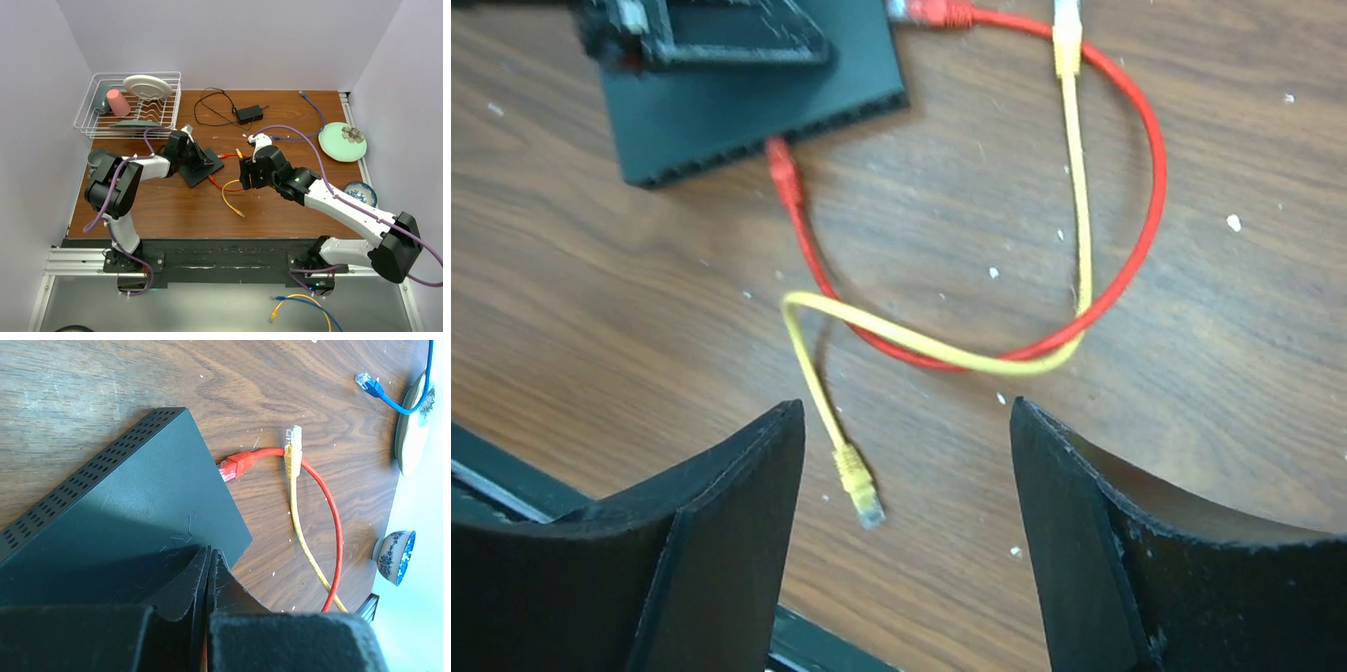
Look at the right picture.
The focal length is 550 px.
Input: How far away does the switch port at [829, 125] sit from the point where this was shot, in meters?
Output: I'd say 0.288 m.
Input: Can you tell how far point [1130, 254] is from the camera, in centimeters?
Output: Its depth is about 27.1 cm.
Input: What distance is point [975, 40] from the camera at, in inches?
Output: 11.1 in or so.
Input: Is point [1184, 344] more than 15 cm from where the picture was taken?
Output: yes
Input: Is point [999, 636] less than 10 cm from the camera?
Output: no
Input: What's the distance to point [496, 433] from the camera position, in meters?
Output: Maybe 0.344 m.
